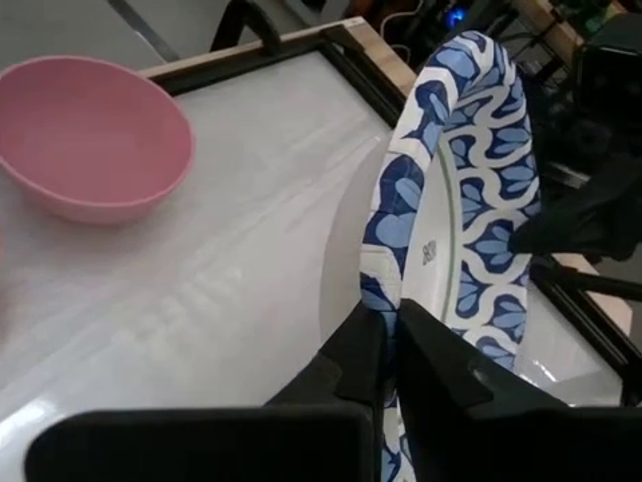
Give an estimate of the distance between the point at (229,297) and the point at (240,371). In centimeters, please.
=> roughly 7.2 centimetres
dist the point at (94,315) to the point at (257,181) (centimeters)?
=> Roughly 23.5 centimetres.
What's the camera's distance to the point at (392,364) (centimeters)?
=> It's roughly 9.1 centimetres from the lens.
